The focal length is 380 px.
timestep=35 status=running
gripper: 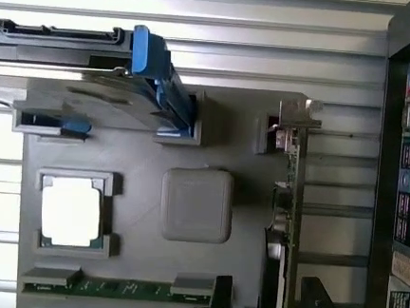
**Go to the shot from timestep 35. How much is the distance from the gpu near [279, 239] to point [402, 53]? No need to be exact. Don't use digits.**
sixteen centimetres

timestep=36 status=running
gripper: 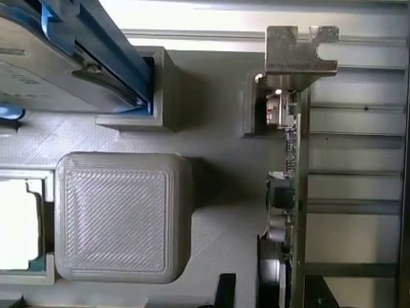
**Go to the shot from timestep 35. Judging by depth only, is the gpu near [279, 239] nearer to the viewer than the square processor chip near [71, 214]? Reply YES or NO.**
YES

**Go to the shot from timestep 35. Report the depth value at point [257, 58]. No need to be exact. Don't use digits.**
thirty centimetres

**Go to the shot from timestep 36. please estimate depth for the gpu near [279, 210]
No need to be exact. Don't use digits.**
fifteen centimetres

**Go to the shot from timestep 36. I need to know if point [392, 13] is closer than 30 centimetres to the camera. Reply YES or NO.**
YES

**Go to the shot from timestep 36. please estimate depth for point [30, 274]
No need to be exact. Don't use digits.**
twenty-one centimetres

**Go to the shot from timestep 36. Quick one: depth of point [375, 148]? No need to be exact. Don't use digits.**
twenty-two centimetres

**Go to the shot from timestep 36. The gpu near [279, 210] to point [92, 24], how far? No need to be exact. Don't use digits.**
nine centimetres

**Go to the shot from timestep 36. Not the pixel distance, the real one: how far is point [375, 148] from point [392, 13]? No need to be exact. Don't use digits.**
eight centimetres

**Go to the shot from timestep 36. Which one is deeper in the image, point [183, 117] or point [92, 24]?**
point [183, 117]

